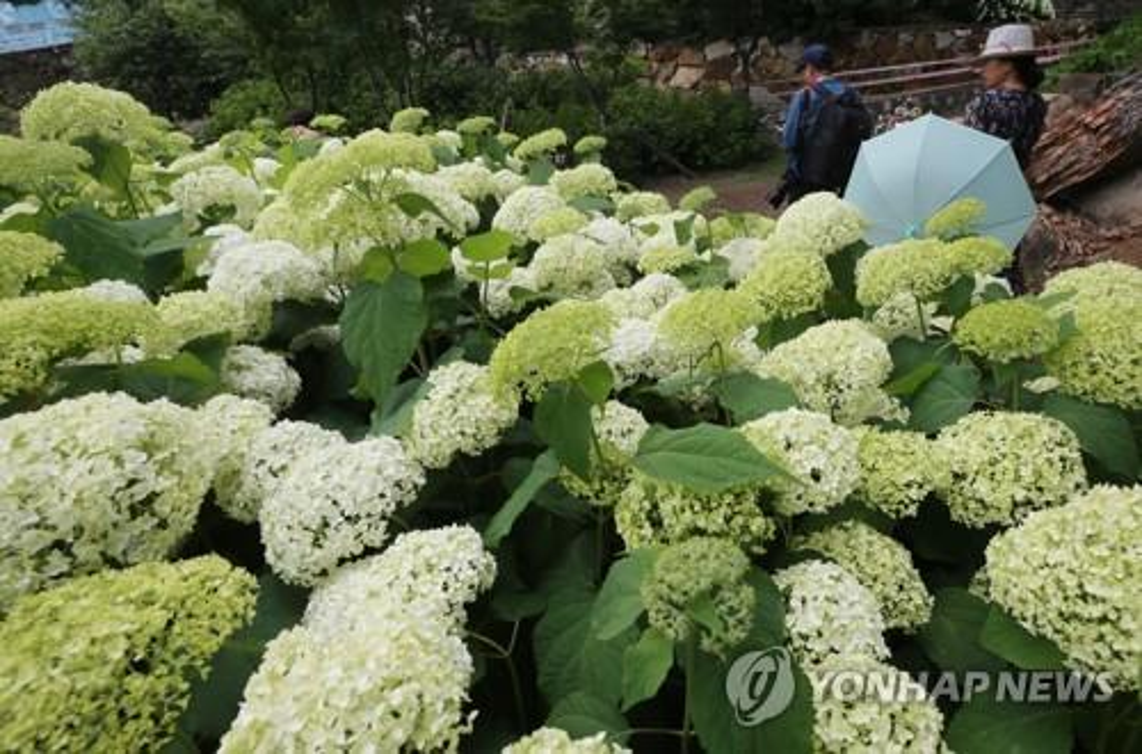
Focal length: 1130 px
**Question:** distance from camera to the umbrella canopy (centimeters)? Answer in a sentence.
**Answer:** It's 486 cm away.

